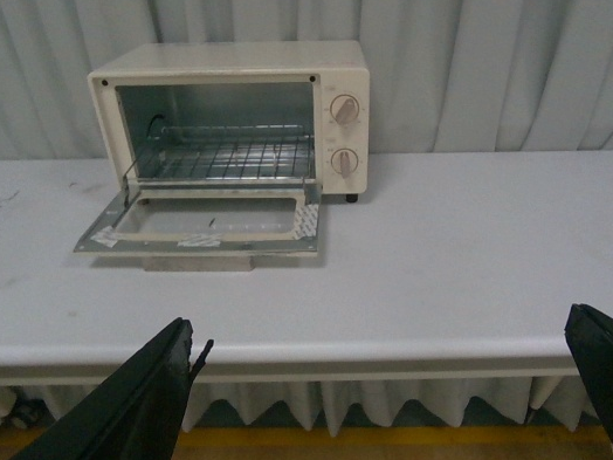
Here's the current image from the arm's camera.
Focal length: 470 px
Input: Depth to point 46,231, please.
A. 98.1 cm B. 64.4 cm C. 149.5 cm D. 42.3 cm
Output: B
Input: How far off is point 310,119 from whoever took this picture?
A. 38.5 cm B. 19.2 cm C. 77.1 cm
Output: C
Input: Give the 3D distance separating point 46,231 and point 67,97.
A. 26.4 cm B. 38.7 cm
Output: A
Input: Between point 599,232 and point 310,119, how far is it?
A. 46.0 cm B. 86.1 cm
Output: A
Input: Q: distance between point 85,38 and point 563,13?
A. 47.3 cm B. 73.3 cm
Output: B
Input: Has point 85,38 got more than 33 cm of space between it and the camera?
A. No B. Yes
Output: B
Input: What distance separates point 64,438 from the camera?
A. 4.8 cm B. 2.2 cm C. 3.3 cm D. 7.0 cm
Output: D
